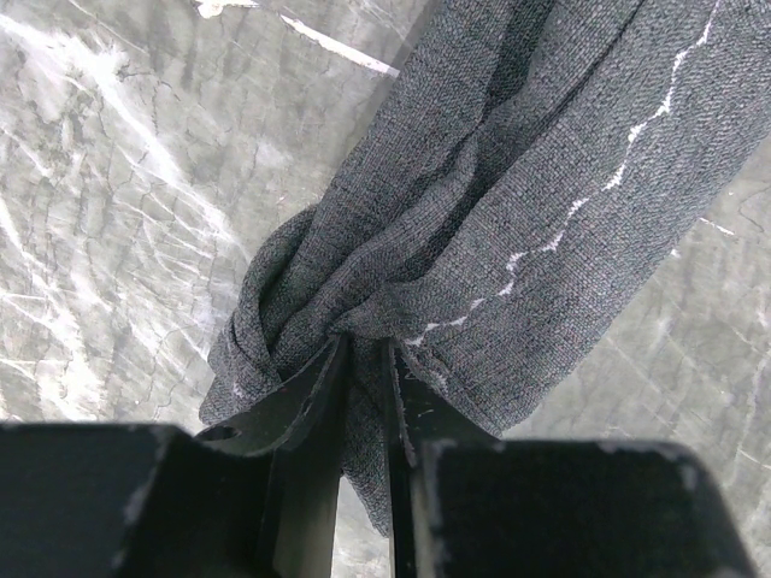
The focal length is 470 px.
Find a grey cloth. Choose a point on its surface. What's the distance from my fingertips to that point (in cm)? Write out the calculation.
Where the fingertips would meet: pixel (365, 348), depth: about 14.9 cm
Grey cloth: pixel (549, 139), depth: about 11.9 cm
Ahead = object depth - fingertip depth = 11.9 - 14.9 = -3.0 cm
Right of the fingertips: about 4.8 cm
Down from the fingertips: about -5.7 cm
Straight-line distance = sqrt(ahead^2 + right^2 + down^2) = sqrt((-3.0)^2 + 4.8^2 + (-5.7)^2) = 8.0 cm
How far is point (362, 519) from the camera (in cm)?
17.9
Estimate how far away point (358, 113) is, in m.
0.144
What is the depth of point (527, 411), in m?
0.147
